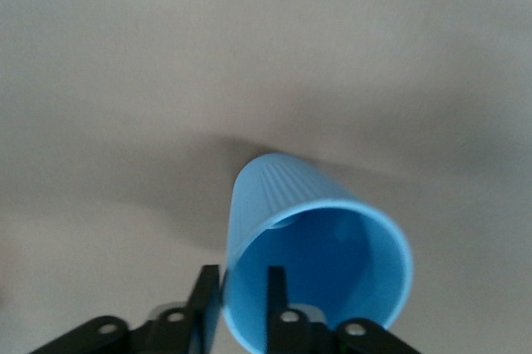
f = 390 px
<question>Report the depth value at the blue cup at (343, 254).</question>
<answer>around 8.1 in</answer>
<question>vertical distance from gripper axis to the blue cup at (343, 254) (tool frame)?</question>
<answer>up: 0.3 in</answer>
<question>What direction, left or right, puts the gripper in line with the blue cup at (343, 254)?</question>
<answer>right</answer>
